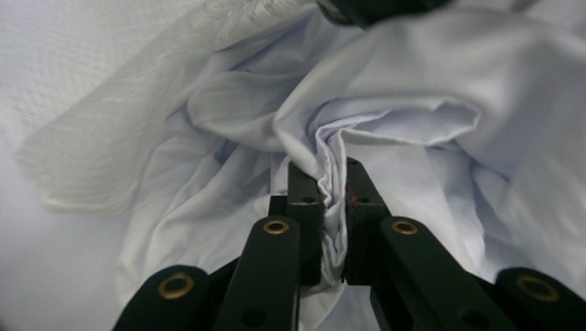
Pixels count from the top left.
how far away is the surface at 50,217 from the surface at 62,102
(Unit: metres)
0.076
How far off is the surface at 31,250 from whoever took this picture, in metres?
0.171
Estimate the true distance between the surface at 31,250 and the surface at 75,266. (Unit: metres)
0.027
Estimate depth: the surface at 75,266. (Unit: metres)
0.171
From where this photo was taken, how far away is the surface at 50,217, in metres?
0.177
